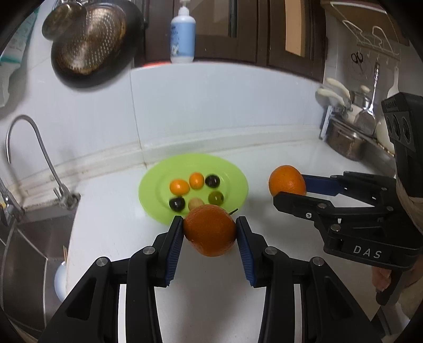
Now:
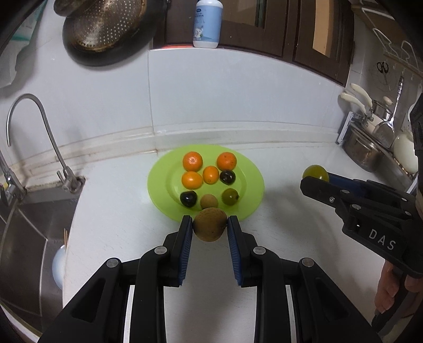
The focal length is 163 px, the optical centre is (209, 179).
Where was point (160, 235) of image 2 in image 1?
[153, 238]
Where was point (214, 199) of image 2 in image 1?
[200, 202]
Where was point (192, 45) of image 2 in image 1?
[170, 61]
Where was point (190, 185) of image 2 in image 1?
[178, 192]
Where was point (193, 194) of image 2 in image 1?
[181, 200]
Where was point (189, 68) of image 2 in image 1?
[169, 83]
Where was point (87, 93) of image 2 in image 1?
[77, 113]
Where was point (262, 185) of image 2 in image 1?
[246, 186]
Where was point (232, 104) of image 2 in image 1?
[212, 114]
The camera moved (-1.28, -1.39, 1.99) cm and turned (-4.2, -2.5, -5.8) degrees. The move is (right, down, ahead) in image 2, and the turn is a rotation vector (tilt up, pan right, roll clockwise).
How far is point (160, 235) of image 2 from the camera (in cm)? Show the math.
Same point in image 1: (153, 238)
Lens distortion: too large to triangulate
Depth ≈ 23.0 cm
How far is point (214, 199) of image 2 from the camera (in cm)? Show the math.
Same point in image 1: (200, 202)
Lens distortion: small
Without the rotation = (200, 202) rotated by (4.2, 2.5, 5.8) degrees = (205, 189)
Parallax in y = 189 - 199 = -10 px
Pixels from centre = 189 - 179 = 10 px
Depth = (focal length × move down - pixels from centre × move ahead) / parallax = (163 × (-1.39) - 10 × 1.99) / (-10) = (-226.57 - 19.9) / (-10) = -246.47 / (-10) = 24.6 cm
